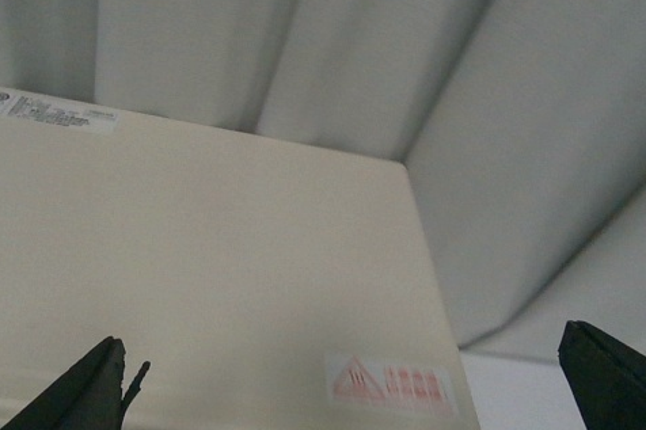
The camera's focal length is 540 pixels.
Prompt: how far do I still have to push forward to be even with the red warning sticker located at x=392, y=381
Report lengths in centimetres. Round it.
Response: 8 cm

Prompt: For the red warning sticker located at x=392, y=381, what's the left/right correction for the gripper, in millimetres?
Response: Right by 39 mm

